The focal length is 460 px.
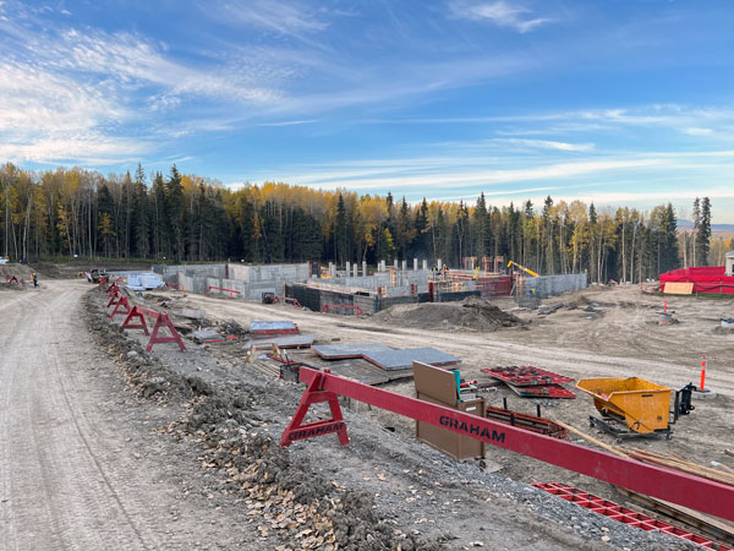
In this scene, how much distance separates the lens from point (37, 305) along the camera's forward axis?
859 inches

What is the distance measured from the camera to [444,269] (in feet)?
127

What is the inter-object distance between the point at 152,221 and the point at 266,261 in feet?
51.7

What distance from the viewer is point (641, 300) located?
32.5 meters

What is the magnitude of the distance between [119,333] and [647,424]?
1339cm

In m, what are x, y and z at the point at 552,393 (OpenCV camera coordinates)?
(4.56, 2.91, 11.33)

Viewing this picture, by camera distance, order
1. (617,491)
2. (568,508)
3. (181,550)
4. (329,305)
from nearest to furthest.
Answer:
(181,550)
(568,508)
(617,491)
(329,305)

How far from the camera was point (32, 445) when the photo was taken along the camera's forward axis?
5.86 meters

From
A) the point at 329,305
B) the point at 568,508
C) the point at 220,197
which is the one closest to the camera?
the point at 568,508

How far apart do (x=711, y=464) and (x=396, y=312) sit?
18264 mm

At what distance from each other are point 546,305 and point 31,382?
97.3ft

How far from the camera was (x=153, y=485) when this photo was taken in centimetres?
477

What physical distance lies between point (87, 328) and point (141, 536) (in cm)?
1324

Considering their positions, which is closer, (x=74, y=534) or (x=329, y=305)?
(x=74, y=534)

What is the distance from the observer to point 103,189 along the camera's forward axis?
5822 cm

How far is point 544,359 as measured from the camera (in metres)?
15.6

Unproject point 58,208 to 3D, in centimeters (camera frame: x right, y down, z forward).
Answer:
(-3804, -821, 5669)

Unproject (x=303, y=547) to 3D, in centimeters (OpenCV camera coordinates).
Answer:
(-50, 216, 365)

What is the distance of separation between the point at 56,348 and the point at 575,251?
69.9 m

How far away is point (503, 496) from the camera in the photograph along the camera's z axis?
4.73 metres

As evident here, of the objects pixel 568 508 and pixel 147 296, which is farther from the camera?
pixel 147 296

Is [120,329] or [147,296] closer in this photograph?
[120,329]

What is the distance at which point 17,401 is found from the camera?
762 centimetres
